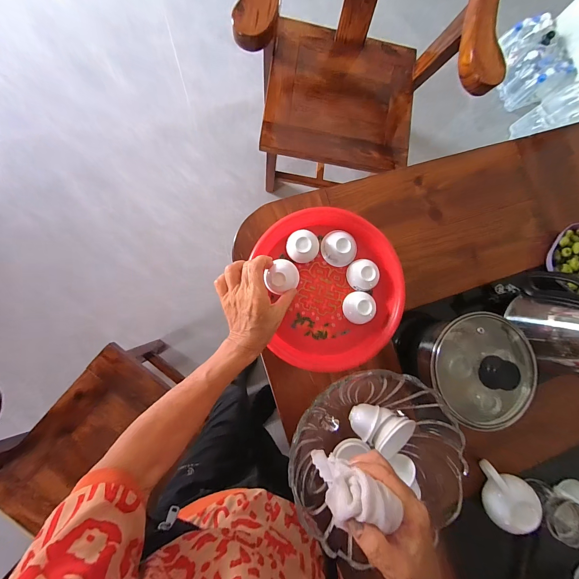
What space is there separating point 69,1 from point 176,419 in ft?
6.267

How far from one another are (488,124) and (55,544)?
1.919 metres

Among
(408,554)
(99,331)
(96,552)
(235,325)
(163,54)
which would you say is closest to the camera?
(96,552)

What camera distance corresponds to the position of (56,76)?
1164 mm

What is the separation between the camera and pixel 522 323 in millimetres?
453

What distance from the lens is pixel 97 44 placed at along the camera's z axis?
119.3 cm

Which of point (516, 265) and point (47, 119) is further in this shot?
point (47, 119)

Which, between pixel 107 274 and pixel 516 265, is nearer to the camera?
pixel 516 265

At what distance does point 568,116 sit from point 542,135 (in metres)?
0.835

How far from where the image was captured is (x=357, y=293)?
0.468 meters

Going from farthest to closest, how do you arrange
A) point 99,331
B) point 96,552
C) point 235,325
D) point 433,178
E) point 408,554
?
point 99,331
point 433,178
point 235,325
point 408,554
point 96,552

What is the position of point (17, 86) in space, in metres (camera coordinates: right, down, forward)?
(-1.131, -0.847, 1.138)

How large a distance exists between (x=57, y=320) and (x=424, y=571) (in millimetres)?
1314

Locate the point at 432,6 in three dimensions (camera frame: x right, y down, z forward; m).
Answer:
(0.663, -1.312, 1.269)

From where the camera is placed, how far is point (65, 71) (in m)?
1.171

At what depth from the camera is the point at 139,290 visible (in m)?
1.142

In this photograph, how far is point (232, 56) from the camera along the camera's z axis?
1208mm

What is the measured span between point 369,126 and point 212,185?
658mm

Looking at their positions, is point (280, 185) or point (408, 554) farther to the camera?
point (280, 185)

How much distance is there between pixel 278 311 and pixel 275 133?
68.5cm

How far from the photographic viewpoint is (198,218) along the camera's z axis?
1173 mm

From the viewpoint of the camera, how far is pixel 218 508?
39.8 centimetres

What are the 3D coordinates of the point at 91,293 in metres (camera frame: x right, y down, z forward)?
(-0.786, 0.014, 1.115)
